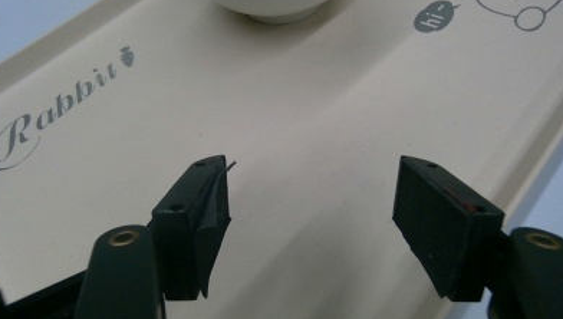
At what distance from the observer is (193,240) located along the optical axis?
0.071 m

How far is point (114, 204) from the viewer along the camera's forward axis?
0.494 ft

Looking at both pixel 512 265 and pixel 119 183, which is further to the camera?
pixel 119 183

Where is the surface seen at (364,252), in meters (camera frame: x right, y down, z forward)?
(0.034, 0.038, 0.127)

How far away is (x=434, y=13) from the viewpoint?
0.188m

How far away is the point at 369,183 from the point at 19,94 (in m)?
0.217

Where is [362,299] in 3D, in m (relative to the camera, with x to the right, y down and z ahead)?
(0.031, 0.054, 0.118)

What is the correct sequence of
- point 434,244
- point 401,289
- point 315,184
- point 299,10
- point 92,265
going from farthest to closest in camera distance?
point 299,10 → point 315,184 → point 401,289 → point 434,244 → point 92,265

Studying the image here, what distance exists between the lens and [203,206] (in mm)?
78

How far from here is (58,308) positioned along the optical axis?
0.062 metres

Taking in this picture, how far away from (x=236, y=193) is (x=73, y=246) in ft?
0.257

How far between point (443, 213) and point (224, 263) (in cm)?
9.0

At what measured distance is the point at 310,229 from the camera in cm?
13.4

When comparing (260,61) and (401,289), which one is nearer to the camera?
(401,289)

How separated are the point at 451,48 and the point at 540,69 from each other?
4.4 cm

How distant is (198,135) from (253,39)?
7.5 cm

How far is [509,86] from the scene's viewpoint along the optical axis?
15.7 cm

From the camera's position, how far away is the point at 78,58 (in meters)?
0.205

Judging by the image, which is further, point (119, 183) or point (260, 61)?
point (260, 61)

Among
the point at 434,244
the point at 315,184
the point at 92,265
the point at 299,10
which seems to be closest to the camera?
the point at 92,265

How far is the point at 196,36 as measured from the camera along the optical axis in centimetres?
20.3

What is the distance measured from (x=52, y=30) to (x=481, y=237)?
257mm

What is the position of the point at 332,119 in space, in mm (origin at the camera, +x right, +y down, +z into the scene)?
(26, -20, 160)
